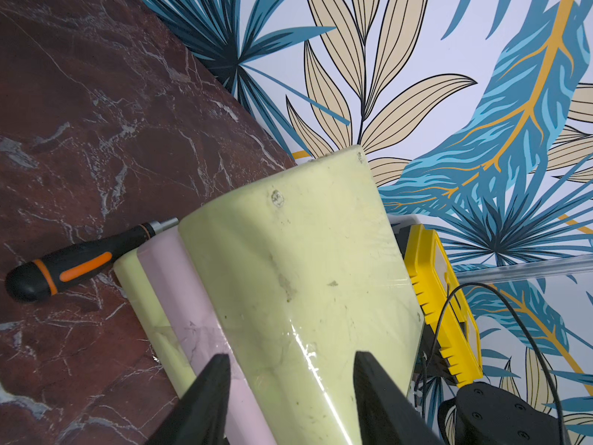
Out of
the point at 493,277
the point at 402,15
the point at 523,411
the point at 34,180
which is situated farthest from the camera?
the point at 493,277

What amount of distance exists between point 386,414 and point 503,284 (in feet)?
3.13

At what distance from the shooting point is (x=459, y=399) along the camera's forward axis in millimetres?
219

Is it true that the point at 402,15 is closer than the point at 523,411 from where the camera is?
No

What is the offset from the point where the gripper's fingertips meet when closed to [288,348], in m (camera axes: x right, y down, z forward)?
(-0.003, 0.014, 0.042)

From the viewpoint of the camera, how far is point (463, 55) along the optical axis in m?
0.37

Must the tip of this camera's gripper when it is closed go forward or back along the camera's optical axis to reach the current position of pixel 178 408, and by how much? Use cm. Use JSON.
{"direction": "back", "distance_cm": 2.9}

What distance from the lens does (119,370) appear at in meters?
0.25

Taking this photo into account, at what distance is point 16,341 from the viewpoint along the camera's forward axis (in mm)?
205

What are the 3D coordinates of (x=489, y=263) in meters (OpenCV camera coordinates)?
(0.597, 0.119, 0.787)

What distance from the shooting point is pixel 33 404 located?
203 millimetres

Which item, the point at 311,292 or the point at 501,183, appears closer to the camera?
the point at 311,292

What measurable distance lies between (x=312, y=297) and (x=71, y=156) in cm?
29.9

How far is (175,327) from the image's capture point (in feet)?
0.65

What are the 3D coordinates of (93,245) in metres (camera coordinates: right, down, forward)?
(-0.195, 0.020, 0.234)

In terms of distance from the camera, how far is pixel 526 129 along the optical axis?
0.45 metres

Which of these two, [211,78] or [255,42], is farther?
[211,78]

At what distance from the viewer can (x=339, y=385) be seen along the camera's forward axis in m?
0.15

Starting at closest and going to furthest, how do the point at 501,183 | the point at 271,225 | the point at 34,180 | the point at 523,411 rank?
1. the point at 271,225
2. the point at 523,411
3. the point at 34,180
4. the point at 501,183

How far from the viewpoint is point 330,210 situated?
0.589ft

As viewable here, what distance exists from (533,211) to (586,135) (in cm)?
20.2

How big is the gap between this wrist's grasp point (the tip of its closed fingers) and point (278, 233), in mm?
61

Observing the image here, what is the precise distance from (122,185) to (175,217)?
2.71 inches

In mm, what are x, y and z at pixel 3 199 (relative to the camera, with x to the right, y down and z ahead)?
(-265, -19, 219)

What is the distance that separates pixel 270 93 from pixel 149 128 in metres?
0.22

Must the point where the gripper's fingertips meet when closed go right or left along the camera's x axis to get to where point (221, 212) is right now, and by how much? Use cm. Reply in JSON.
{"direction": "left", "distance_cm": 3.8}

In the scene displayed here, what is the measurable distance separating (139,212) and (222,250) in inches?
8.87
